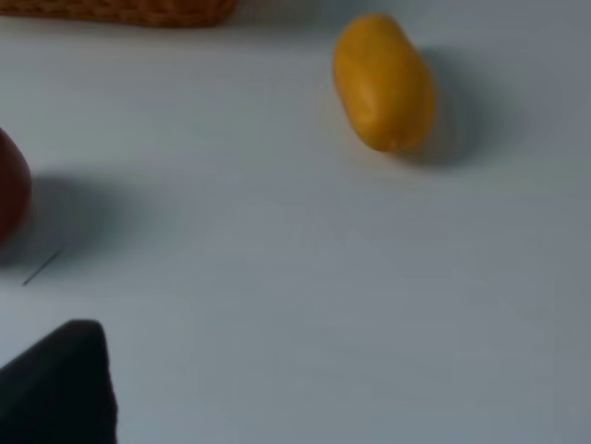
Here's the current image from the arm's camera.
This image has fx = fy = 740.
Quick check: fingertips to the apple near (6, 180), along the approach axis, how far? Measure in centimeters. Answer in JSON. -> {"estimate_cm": 29.7}
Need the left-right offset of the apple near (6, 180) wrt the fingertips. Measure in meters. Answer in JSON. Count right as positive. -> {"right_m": -0.203}
